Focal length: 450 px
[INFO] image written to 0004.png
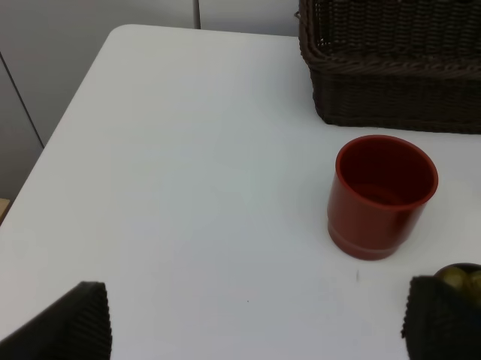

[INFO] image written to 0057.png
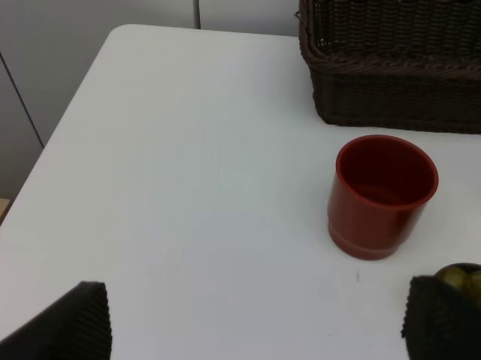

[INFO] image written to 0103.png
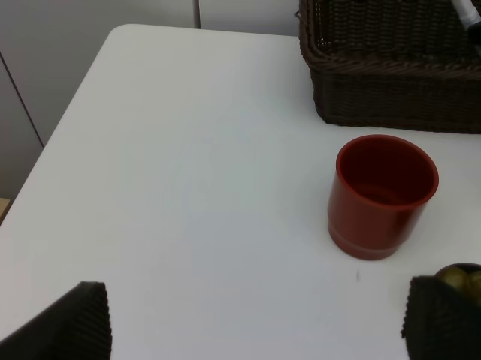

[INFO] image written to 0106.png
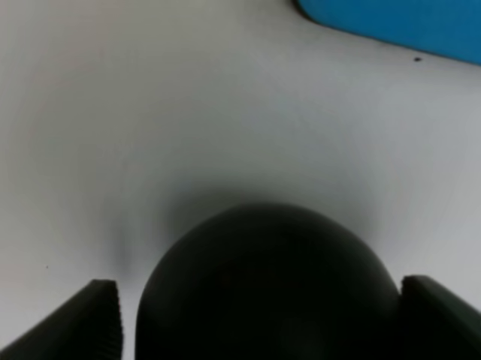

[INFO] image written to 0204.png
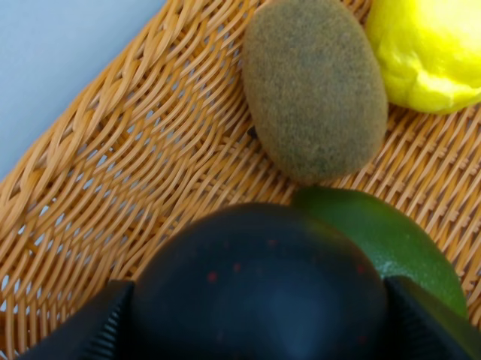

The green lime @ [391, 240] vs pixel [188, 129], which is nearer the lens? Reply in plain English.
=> The green lime @ [391, 240].
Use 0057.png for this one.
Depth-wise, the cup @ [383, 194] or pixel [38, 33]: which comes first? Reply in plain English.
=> Going with the cup @ [383, 194].
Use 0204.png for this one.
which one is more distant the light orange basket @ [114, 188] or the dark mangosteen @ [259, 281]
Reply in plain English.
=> It would be the light orange basket.
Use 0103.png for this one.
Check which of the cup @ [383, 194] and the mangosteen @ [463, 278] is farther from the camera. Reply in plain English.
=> I think the cup.
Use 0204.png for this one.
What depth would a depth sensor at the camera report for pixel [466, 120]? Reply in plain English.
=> I'd estimate 21.9 cm.
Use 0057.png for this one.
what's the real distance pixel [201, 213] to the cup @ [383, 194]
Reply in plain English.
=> Roughly 17.4 cm.
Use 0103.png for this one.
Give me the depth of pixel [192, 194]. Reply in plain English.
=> It's about 45.1 cm away.
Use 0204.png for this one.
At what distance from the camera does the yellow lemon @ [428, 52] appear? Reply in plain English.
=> Looks like 17.2 cm.
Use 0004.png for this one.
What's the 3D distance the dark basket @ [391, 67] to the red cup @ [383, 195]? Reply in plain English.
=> About 12.1 cm apart.
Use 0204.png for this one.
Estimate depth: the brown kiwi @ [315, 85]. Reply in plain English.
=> Estimated at 16.5 cm.
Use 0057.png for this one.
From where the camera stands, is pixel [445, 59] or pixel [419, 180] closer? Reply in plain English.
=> Pixel [419, 180], by the look of it.
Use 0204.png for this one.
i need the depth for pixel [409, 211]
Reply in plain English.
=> 20.5 cm from the camera.
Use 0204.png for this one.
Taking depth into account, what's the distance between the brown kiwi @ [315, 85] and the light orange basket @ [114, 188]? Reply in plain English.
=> About 8.8 cm, straight-line.
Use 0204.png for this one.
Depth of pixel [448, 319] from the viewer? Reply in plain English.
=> Depth: 9.5 cm.
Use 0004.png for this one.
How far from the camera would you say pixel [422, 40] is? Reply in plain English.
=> Looks like 58.0 cm.
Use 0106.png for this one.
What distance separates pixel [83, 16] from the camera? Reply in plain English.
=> Around 10.3 cm.
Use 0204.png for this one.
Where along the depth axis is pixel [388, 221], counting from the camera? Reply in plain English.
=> It's roughly 14.8 cm from the lens.
